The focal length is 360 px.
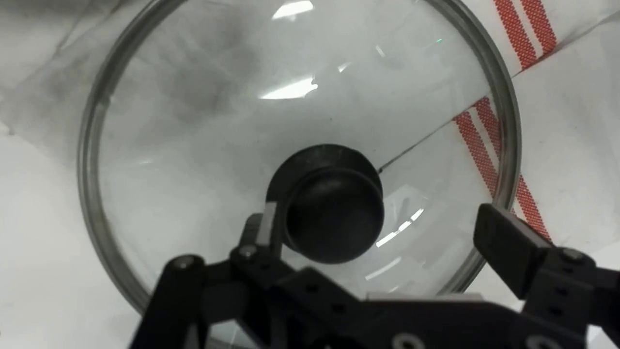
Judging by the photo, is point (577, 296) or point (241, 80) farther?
point (241, 80)

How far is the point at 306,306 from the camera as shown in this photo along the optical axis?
0.09m

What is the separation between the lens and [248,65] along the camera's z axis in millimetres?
195

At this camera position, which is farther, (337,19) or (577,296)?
(337,19)

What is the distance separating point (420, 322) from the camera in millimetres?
88

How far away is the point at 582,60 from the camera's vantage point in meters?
0.22

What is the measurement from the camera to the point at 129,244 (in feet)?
0.69

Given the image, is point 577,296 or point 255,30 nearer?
point 577,296

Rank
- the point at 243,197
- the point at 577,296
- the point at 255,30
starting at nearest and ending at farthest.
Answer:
1. the point at 577,296
2. the point at 255,30
3. the point at 243,197

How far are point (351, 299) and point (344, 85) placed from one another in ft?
0.47

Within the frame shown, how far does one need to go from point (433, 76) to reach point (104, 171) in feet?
0.65

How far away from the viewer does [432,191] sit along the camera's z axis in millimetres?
229

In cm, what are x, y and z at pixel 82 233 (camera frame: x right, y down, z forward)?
(-13.2, 3.3, 20.6)

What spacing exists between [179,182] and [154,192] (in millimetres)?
15

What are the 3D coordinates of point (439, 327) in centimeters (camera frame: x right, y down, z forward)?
(3.2, 3.7, 8.7)

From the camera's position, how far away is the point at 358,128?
0.21m

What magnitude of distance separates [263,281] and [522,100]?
0.20 m

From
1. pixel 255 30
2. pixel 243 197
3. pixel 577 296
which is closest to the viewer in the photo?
pixel 577 296

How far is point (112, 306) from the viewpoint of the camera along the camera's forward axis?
0.22 metres

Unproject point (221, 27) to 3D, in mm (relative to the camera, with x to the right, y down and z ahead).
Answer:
(-48, -79, 189)

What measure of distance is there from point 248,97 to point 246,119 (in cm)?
1.2

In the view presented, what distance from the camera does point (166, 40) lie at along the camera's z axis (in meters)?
0.19
